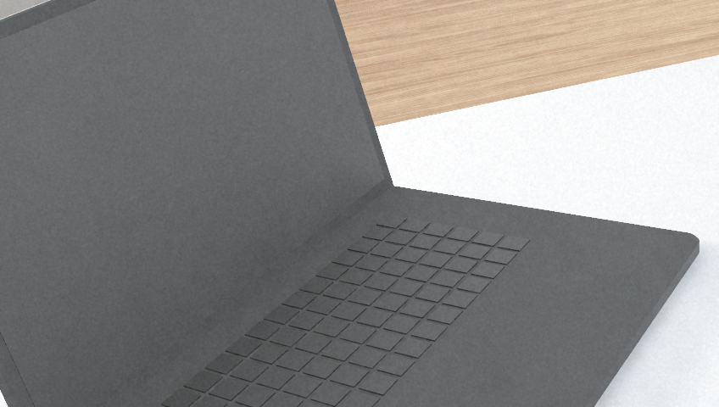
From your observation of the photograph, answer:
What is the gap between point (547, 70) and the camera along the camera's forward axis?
12.188ft

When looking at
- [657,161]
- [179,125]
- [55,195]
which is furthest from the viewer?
[657,161]

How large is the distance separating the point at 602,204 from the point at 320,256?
20.9 centimetres

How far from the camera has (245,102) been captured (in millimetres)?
715

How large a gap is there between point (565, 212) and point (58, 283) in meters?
0.369

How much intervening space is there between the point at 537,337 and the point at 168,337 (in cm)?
21.5

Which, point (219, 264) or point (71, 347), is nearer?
point (71, 347)

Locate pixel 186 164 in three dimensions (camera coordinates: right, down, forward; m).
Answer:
(-0.105, -0.024, 0.670)

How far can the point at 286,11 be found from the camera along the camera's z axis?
75.1 centimetres

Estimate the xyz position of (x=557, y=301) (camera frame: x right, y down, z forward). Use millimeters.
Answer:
(119, 59, 661)

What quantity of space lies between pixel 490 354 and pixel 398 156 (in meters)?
0.324

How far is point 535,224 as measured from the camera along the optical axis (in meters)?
0.753

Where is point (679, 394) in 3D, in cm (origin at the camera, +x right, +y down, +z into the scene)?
(17.0, 10.2, 58.6)

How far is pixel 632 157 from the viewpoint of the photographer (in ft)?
2.817

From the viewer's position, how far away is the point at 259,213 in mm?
719

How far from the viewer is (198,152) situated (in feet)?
2.229

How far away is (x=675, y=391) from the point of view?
0.589 m

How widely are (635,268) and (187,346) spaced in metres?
0.279

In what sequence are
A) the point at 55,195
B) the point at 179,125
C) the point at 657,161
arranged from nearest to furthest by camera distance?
the point at 55,195 < the point at 179,125 < the point at 657,161

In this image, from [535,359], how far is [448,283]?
0.100 m

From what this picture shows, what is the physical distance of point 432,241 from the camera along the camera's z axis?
74.7 cm

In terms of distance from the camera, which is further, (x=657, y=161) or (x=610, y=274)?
(x=657, y=161)
